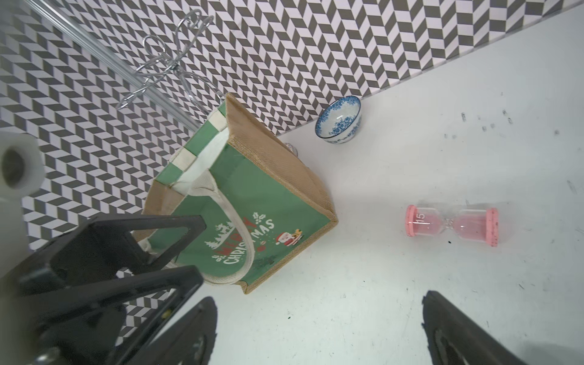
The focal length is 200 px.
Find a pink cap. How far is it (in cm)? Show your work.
Location: (491, 240)
Endpoints: (491, 246), (492, 208)
Apparent span = √((492 - 491)² + (246 - 208)²) = 38 px
Actual span ≈ 4.3 cm
Depth = focal length × actual span / apparent span = 200 × 4.3 / 38 = 22.6 cm
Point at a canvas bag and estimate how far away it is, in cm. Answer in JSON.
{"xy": [234, 179], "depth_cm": 27.6}
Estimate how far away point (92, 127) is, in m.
0.576
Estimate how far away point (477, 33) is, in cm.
39.2
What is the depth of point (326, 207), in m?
0.398
